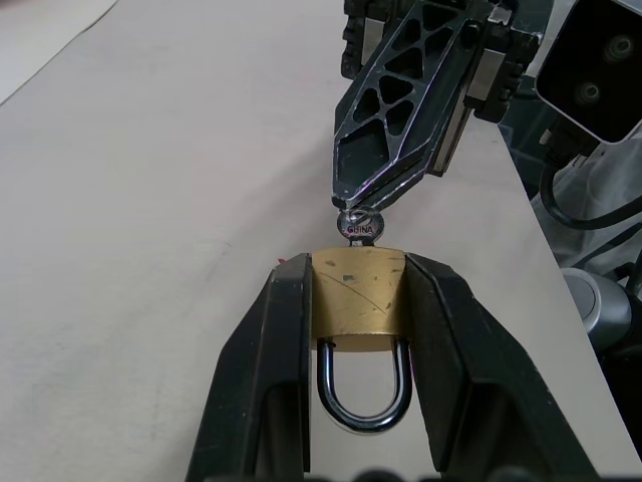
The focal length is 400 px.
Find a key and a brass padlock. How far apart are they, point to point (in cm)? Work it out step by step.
Key: pixel (358, 229), depth ≈ 10.2 cm
Brass padlock: pixel (358, 306), depth ≈ 8.8 cm
Gap across the image ≈ 1.8 cm
Depth gap = 10.2 - 8.8 = 1.4 cm
Straight-line distance = √(gap across the image² + depth gap²) = √(1.8² + 1.4²) = 2.3 cm
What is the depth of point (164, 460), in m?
0.148
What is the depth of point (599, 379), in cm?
20.0
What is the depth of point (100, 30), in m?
0.373
